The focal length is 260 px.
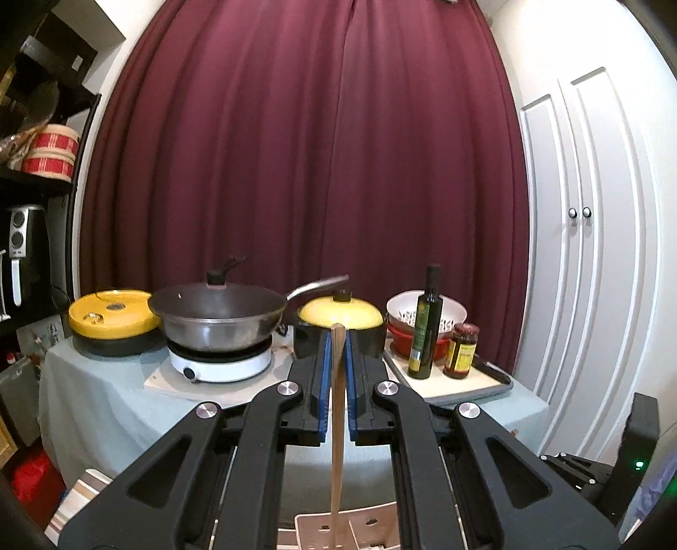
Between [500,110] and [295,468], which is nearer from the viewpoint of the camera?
[295,468]

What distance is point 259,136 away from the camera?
0.786 metres

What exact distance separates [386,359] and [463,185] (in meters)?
0.703

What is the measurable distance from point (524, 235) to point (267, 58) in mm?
1207

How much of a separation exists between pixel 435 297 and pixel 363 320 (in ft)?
0.557

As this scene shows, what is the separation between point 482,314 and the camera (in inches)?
34.74

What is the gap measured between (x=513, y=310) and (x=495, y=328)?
105mm

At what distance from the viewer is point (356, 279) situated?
898 millimetres

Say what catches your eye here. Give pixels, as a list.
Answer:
- upright wooden utensil (337, 423)

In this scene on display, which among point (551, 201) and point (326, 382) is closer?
point (326, 382)

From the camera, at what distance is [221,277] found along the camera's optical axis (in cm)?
54.4

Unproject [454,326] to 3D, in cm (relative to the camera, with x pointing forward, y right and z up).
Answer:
(57.9, 27.9, -12.8)

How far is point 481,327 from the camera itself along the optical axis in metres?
0.880

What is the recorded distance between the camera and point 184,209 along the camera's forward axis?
2.563 feet

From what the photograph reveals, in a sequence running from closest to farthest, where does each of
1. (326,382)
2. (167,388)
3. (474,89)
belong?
1. (326,382)
2. (167,388)
3. (474,89)

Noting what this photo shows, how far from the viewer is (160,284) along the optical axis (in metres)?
0.807

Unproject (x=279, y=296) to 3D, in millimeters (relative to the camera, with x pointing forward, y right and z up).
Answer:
(596, -139, -52)

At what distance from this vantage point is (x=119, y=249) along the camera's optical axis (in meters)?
0.734
